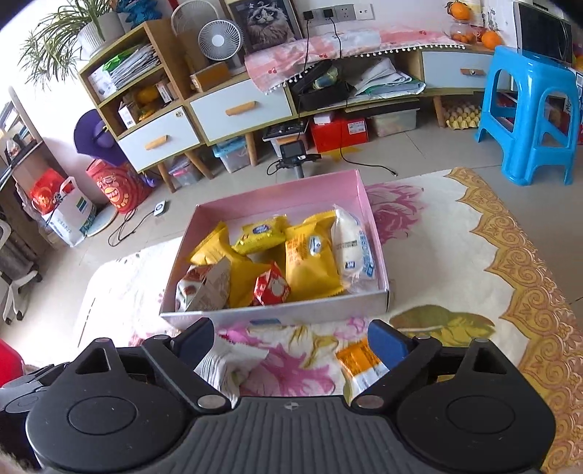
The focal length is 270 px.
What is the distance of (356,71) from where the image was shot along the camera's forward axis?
879 millimetres

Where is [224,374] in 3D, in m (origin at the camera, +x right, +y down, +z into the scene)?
(-0.062, 0.105, 0.223)

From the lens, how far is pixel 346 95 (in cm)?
88.8

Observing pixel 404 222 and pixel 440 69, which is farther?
pixel 440 69

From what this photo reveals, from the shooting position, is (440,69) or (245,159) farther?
(245,159)

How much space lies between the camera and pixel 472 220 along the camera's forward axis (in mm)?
298

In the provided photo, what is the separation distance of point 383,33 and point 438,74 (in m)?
0.270

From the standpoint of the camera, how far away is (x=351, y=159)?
3.282 ft

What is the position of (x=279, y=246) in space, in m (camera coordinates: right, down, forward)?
(-0.017, -0.014, 0.330)

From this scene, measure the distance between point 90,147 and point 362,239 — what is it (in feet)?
4.368

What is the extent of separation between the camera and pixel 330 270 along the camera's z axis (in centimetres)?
27.4

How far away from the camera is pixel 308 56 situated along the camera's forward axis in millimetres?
777

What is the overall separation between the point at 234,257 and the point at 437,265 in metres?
0.232

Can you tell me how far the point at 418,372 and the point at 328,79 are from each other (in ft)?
3.308

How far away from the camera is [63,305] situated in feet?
3.406

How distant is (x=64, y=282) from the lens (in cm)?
116.3

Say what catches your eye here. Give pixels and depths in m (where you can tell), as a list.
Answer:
- white roll [352,247]: 0.292 m
- pink box [280,317]: 0.265 m
- blue plastic stool [529,113]
- white-and-brown pack [202,288]: 0.268 m
- orange-white pack [359,365]: 0.228 m
- white pack [226,365]: 0.225 m
